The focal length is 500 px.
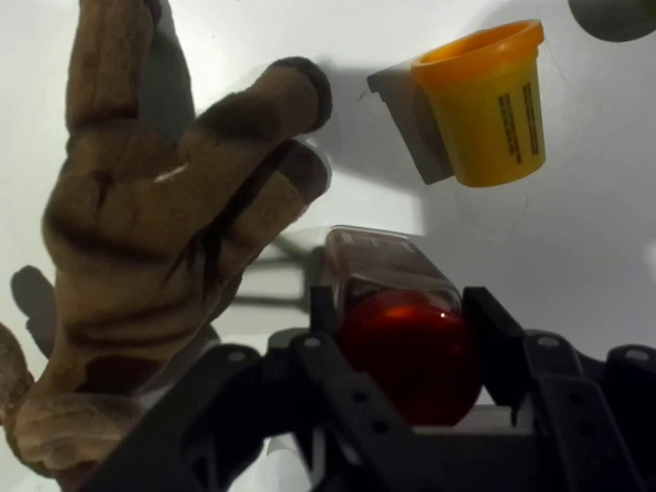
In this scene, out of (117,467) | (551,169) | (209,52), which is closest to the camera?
(117,467)

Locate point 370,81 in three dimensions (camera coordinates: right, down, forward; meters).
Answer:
(0.019, -0.075, 0.229)

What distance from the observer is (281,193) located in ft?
0.702

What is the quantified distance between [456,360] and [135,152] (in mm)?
121

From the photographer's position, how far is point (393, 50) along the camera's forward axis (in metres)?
0.226

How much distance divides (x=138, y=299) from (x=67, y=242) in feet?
0.108

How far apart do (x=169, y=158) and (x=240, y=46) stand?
3.17 inches

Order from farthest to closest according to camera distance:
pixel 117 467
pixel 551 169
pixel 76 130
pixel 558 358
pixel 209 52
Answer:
pixel 551 169, pixel 209 52, pixel 76 130, pixel 558 358, pixel 117 467

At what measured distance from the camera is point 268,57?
0.732 ft

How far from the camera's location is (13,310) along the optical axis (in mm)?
245

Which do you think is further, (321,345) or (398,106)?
(398,106)

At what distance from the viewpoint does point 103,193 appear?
0.511 ft

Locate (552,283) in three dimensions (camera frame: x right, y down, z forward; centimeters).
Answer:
(11.6, 1.9, 26.4)

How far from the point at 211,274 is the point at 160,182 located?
5.5 centimetres

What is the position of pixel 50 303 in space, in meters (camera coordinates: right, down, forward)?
(-0.139, 0.029, 0.246)

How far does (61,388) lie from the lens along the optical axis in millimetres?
195

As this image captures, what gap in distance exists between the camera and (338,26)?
0.728ft

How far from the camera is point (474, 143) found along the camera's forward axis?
0.677 ft

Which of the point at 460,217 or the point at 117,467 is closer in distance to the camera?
the point at 117,467

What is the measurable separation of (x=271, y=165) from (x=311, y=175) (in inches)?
0.86

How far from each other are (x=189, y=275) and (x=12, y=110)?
0.392 feet

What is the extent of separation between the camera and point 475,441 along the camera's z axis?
9.5cm

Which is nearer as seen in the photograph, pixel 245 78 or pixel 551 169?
pixel 245 78
